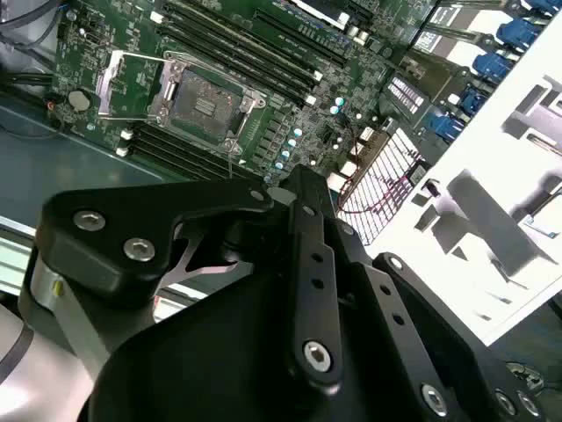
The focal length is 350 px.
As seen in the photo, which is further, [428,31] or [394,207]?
[428,31]

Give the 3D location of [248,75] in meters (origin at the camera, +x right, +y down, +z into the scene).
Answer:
(-0.029, -0.124, 0.323)

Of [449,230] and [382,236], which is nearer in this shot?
[382,236]

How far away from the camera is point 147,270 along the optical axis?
0.071m

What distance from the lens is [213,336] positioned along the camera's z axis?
6.8 centimetres

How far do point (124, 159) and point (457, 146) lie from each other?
318 mm

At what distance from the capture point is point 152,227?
0.268 ft

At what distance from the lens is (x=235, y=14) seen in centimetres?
29.8

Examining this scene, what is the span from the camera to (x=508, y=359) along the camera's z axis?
182.8 cm

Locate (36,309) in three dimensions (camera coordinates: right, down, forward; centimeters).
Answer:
(-5.8, 2.4, 8.2)

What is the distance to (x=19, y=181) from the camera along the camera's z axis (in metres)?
0.282

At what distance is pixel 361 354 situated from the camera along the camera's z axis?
0.081 metres

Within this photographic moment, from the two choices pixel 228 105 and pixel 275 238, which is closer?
pixel 275 238

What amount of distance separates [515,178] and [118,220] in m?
0.430

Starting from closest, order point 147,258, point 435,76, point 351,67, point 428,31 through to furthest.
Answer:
point 147,258
point 435,76
point 428,31
point 351,67

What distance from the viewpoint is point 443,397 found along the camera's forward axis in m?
0.068

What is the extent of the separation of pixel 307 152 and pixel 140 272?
0.307 metres

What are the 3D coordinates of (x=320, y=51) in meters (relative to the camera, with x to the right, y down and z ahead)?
(0.037, -0.140, 0.310)

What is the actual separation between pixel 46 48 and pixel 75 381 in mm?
362

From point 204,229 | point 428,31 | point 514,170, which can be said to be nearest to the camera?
point 204,229

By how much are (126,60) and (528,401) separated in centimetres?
36.4

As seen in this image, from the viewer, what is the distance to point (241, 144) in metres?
0.360

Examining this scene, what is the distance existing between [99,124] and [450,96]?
32.4 cm
